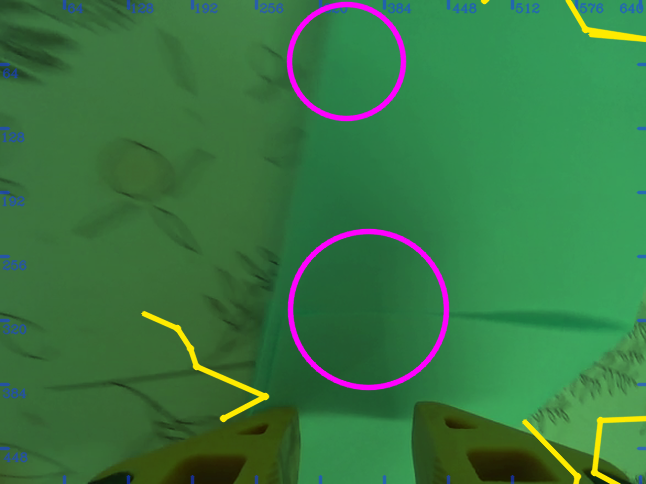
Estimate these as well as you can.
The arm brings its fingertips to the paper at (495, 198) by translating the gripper 3.1cm to the right, 4.3cm up and 2.5cm forward.
